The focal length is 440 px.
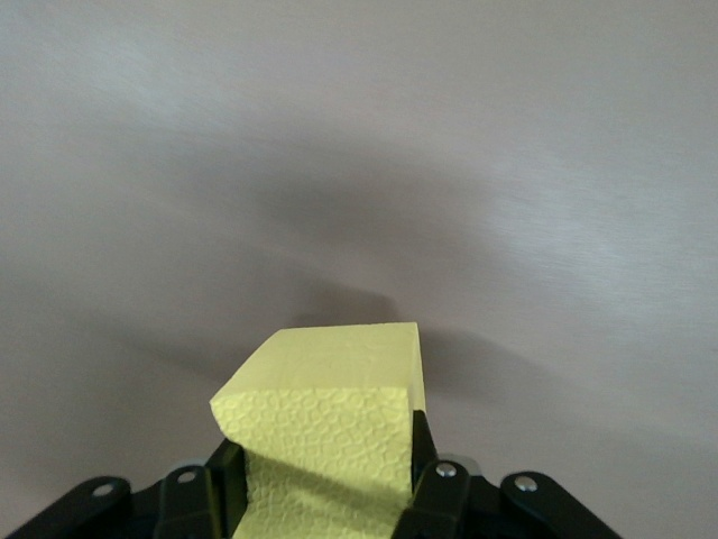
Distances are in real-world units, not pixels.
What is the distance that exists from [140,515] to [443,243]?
15.3 cm

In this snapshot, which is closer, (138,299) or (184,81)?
(184,81)

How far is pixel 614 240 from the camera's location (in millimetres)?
188

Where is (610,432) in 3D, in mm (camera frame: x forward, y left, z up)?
(199, -115, -75)

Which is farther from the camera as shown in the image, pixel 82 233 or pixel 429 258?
pixel 82 233

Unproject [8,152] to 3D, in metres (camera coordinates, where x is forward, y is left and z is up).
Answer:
(0.243, 0.199, 0.067)

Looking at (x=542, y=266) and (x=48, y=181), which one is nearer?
(x=542, y=266)

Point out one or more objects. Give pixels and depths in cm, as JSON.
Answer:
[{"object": "yellow block", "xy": [325, 432], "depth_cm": 12.1}]

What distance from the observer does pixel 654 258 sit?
186mm

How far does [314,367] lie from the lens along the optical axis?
0.13 m

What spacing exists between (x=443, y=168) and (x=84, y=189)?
0.19 meters

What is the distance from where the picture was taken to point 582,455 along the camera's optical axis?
0.20 metres

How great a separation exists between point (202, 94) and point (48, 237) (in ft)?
0.41

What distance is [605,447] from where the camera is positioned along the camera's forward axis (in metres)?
0.20

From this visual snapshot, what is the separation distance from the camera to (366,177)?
8.10 inches

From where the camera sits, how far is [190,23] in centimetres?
21.2

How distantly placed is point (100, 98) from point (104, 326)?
12.4 centimetres

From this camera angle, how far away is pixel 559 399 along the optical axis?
202mm
